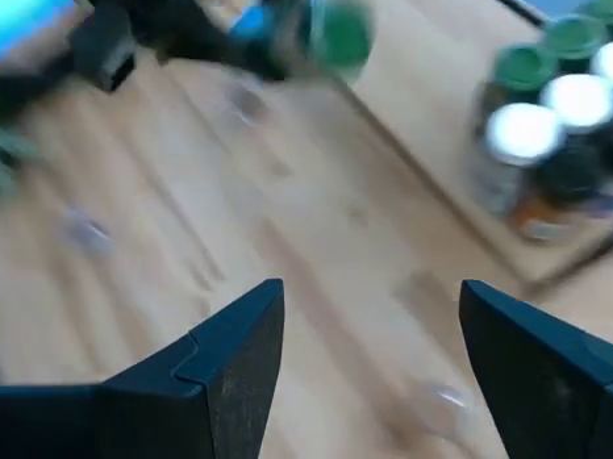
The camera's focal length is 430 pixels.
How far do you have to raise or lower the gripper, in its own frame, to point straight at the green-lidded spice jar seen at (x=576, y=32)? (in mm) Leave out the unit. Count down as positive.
-80

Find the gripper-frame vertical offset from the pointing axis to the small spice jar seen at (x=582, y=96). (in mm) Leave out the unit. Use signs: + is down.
-35

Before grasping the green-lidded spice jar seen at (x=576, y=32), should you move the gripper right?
yes

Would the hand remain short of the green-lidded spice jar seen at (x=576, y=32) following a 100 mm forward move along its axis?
yes

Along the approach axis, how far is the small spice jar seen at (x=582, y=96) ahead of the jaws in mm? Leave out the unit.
223

